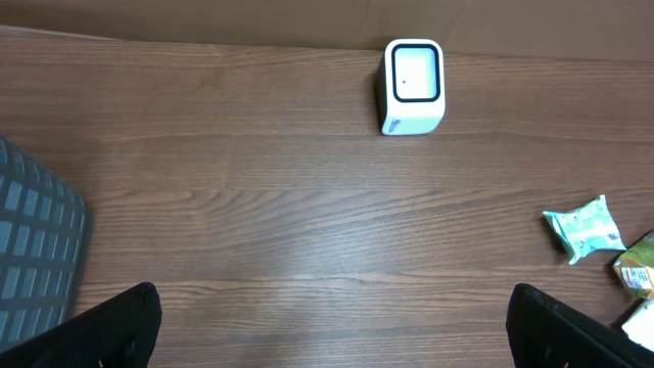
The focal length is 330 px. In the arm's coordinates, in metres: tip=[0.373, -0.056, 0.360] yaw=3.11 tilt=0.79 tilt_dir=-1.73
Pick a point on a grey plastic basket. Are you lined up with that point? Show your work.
Grey plastic basket: at (44, 213)
Going straight down, the gripper lands at: (290, 297)
Error right in the image ≈ -0.251 m
Error up in the image ≈ 0.076 m
Image right, in the arm's axes = (cos(yaw), sin(yaw)) = (cos(3.11), sin(3.11)) = (-1.000, 0.032)
Image up, in the arm's axes = (-sin(yaw), cos(yaw)) = (-0.032, -1.000)
Move = error right × image right + error up × image up = -0.251 × (-1.000, 0.032) + 0.076 × (-0.032, -1.000) = (0.249, -0.084) m
New position = tip + move = (0.373, -0.056) + (0.249, -0.084) = (0.622, -0.140) m
Length of the move = √(0.249² + (-0.084)²) = 0.263 m
Lined up (within 0.02 m)? 0.263 ≥ 0.02, so no
